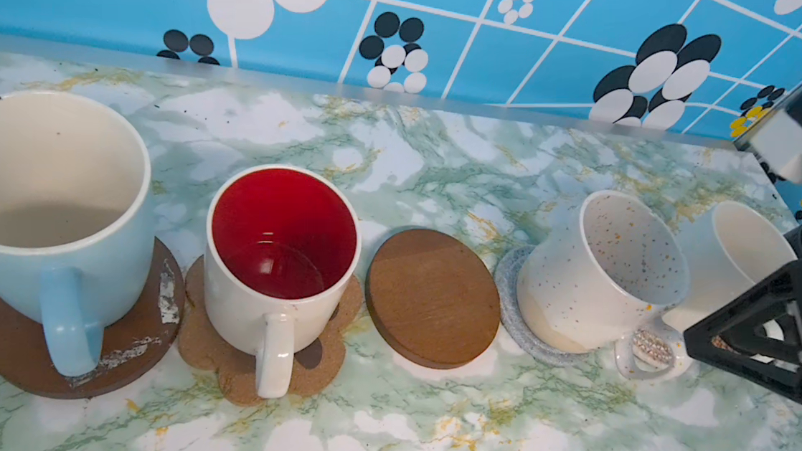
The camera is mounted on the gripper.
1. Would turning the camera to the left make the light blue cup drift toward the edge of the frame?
No.
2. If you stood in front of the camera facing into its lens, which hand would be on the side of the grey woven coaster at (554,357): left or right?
Left.
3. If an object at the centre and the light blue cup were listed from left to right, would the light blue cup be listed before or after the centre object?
Before.
